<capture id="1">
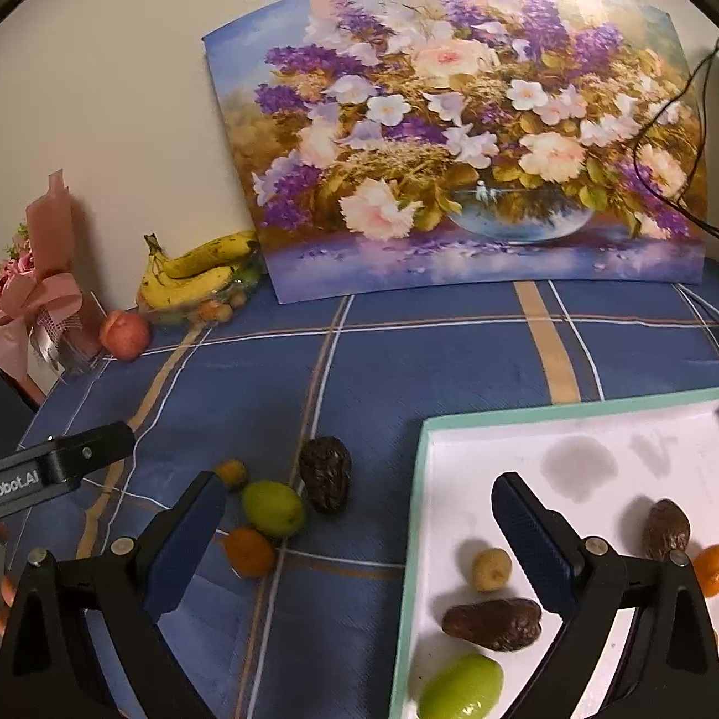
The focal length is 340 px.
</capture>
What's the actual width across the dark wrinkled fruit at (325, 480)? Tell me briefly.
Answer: 3.7 cm, roughly.
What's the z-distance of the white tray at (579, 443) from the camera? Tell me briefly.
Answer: It's about 20.3 cm away.
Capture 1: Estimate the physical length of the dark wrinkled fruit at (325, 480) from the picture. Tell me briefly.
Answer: I'd say 5.4 cm.
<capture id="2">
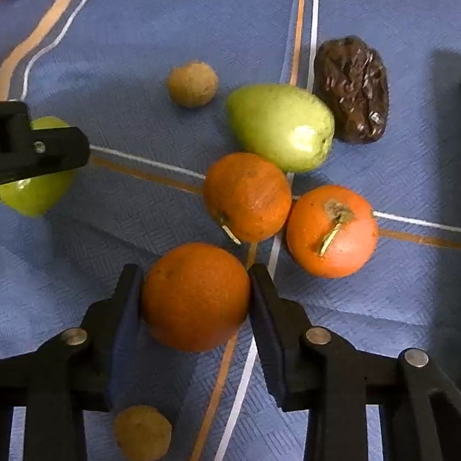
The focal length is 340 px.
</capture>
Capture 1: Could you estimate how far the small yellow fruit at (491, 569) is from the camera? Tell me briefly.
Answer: Somewhere near 15.4 cm.
